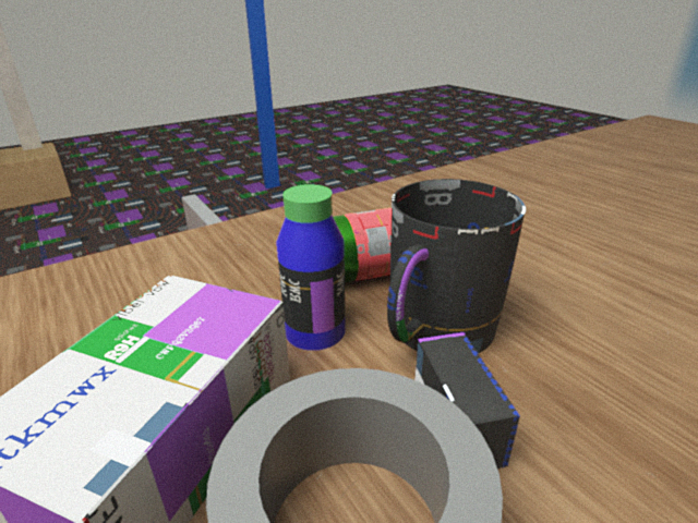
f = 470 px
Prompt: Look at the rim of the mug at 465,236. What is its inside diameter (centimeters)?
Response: 8.0

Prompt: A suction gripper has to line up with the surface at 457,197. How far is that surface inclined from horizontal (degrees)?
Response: 89

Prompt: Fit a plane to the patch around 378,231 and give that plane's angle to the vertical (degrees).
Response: 49

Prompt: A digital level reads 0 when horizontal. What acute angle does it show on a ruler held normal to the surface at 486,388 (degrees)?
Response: 90

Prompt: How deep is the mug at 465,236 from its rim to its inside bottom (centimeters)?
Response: 9.0

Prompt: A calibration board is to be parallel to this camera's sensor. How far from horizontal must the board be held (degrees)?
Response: 60

